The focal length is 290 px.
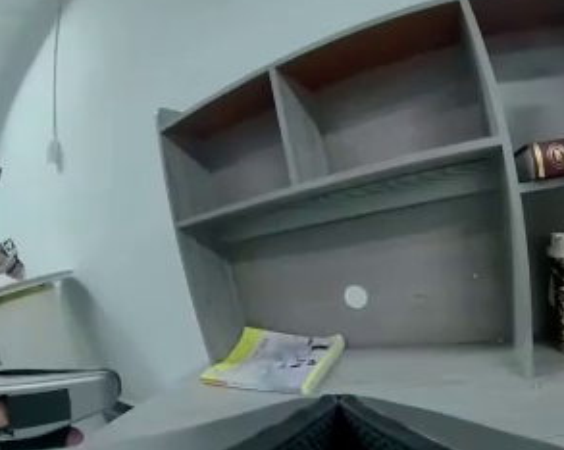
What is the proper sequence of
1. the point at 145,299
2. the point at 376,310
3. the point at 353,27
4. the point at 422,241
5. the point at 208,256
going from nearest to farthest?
the point at 353,27
the point at 422,241
the point at 376,310
the point at 208,256
the point at 145,299

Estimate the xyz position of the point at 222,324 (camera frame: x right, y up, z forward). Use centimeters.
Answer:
(-14.3, -22.6, 65.8)

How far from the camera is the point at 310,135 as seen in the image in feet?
1.709

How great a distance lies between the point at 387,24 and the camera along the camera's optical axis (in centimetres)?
36.1

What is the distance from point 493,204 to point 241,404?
1.800ft

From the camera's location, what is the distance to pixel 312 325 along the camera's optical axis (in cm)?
62.2

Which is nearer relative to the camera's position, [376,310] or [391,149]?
[391,149]

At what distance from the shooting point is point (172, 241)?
2.753ft

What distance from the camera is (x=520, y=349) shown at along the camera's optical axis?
306 mm

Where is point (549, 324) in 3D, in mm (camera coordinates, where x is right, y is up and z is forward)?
(453, -165, 347)

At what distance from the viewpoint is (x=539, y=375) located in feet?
0.887

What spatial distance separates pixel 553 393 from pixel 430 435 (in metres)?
0.371

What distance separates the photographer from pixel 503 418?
0.767 feet

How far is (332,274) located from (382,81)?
38.7cm

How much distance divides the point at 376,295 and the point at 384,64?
1.434 ft

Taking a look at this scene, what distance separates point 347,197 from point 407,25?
30.1 centimetres

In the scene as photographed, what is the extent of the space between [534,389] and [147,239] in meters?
1.010

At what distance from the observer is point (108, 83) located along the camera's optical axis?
99.8cm

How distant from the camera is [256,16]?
63.4 centimetres

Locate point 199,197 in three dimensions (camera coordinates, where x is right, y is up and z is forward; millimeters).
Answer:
(-192, 65, 683)

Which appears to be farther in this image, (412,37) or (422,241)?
(422,241)

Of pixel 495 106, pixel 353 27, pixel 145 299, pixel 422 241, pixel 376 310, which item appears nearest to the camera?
pixel 495 106

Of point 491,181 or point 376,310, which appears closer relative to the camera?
point 491,181
